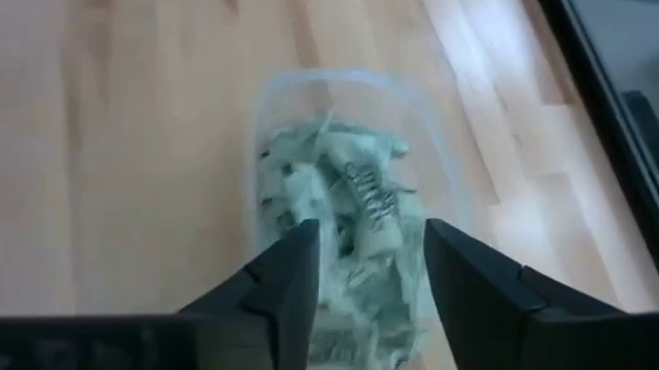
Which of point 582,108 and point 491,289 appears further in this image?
point 582,108

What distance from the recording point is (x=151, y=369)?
0.122ft

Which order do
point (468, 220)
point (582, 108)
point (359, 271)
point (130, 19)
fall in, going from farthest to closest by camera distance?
point (582, 108) > point (468, 220) > point (130, 19) > point (359, 271)

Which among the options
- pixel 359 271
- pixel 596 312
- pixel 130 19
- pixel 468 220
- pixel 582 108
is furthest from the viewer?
pixel 582 108

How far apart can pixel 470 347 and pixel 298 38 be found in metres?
0.20

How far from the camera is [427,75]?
0.851 ft

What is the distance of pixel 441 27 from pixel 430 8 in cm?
1.7

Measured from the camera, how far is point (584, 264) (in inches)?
9.92

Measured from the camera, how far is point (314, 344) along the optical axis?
156 millimetres

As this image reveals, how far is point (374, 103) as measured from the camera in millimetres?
237

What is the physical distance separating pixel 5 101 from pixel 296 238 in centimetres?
16.4

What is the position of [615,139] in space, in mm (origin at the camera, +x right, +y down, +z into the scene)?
(230, -36, 294)

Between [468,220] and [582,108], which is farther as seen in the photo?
[582,108]

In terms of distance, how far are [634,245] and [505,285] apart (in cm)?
28.4

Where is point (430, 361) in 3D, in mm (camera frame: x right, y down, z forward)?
(53, 91, 197)

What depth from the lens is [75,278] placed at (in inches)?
6.29

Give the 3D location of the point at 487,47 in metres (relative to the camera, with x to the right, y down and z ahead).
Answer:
(0.123, -0.108, 0.290)

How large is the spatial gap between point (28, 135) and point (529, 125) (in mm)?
301

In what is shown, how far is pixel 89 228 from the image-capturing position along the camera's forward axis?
16.7cm

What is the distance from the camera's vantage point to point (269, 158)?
7.08 inches

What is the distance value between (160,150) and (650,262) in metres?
0.34

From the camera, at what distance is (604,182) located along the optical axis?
285 millimetres

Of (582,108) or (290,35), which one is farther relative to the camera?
(582,108)
